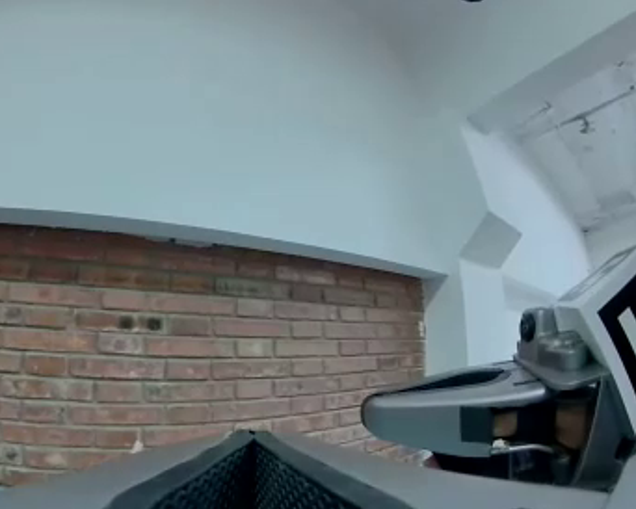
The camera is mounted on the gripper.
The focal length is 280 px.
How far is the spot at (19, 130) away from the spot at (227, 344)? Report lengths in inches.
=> 30.7 in
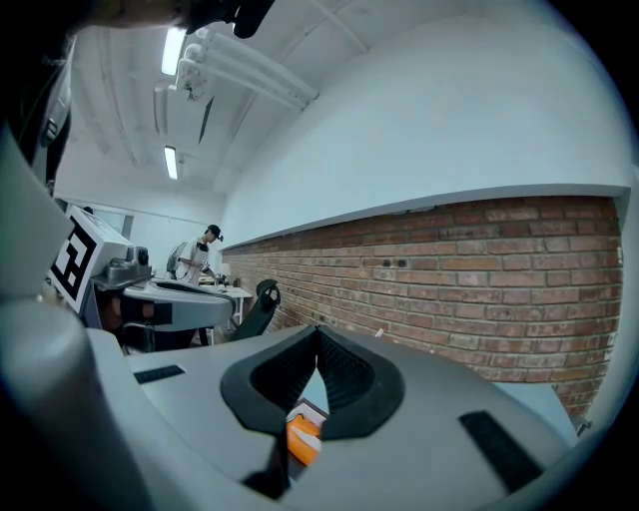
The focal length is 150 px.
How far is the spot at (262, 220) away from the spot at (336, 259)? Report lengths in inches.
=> 38.0 in
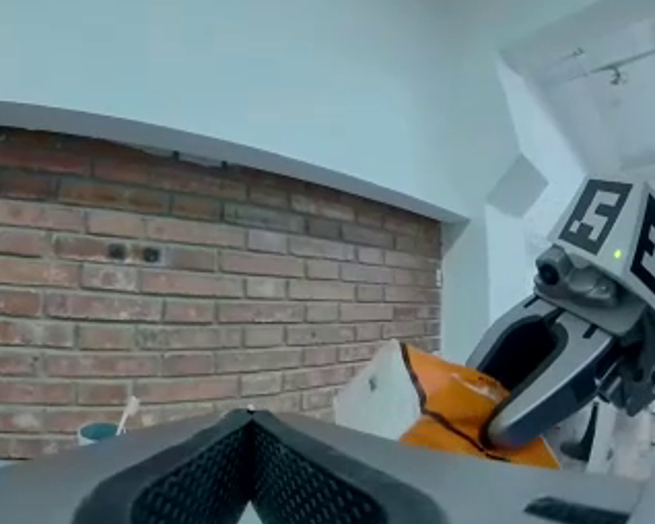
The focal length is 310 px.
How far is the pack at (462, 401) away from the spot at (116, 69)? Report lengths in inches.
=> 26.5 in
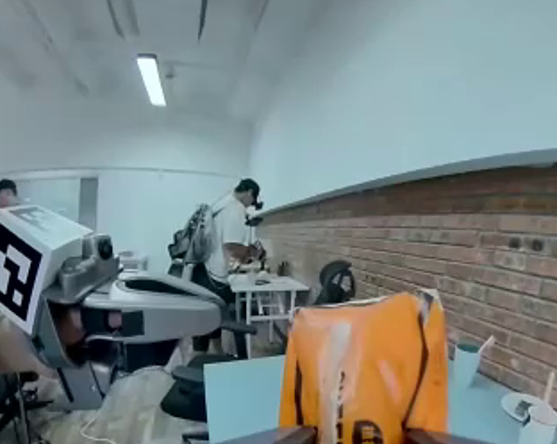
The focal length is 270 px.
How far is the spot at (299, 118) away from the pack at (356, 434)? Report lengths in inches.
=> 98.0 in
